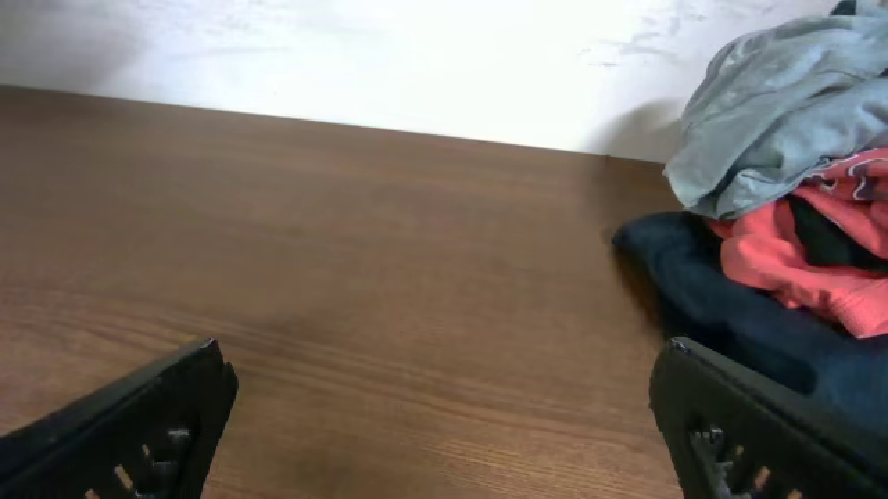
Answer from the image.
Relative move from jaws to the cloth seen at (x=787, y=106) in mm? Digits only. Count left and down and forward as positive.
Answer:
(-228, -34, +237)
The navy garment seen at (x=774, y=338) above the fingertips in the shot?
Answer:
yes
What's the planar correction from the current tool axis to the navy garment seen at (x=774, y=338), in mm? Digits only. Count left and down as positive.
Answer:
(-194, +85)
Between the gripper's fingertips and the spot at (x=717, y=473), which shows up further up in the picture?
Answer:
the gripper's fingertips
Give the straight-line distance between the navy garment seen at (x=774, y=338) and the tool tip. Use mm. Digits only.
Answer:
256
